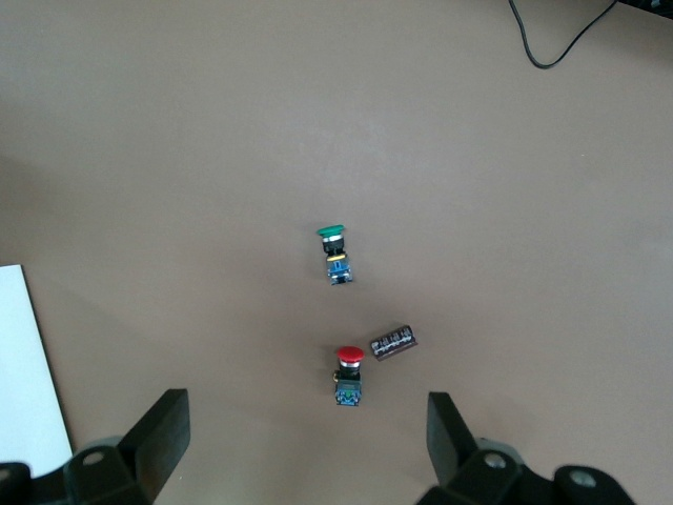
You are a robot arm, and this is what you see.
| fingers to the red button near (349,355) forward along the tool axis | 15.4 inches |
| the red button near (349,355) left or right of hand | right |
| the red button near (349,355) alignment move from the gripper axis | right: 1.2 inches and down: 5.0 inches |
